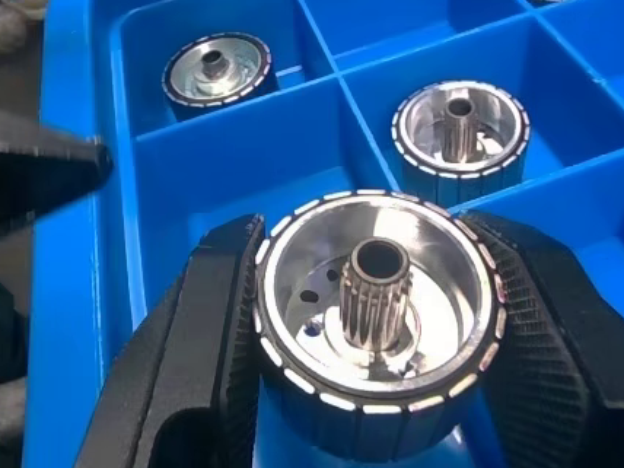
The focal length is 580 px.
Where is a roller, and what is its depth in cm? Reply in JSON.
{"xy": [379, 321], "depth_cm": 8.0}
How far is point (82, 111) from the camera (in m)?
0.139
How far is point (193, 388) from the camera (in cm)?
6.2
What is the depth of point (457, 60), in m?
0.156
